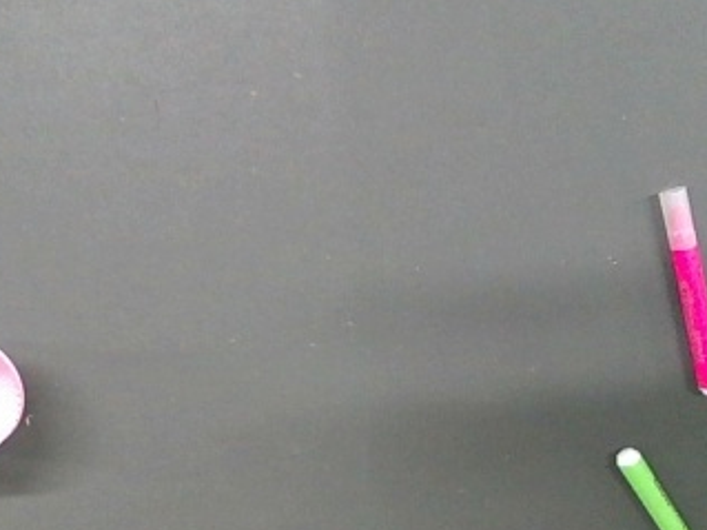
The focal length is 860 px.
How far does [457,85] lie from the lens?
509mm

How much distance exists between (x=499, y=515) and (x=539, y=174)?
8.77 inches

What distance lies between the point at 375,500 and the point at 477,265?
168mm

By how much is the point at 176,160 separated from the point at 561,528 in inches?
13.52

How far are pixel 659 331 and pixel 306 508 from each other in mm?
250

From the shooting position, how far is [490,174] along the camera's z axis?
52.0 cm

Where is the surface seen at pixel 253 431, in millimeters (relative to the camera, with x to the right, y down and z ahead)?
(-65, 108, 548)

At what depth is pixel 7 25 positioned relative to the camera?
1.625 ft

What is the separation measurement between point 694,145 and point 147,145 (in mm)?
321

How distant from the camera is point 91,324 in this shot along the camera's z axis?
1.745 ft

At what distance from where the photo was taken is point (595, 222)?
0.527m

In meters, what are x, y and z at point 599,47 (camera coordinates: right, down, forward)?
(0.139, -0.123, 0.507)

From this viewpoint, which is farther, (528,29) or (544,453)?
(544,453)

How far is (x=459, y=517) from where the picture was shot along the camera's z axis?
0.563 metres

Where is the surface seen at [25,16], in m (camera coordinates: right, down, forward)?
(-0.191, -0.144, 0.494)

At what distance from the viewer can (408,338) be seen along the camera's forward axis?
0.538 m

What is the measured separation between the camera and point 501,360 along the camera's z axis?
0.542 metres

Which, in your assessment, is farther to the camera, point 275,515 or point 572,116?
point 275,515

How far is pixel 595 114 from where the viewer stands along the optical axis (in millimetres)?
515

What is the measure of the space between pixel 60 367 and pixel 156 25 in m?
0.219
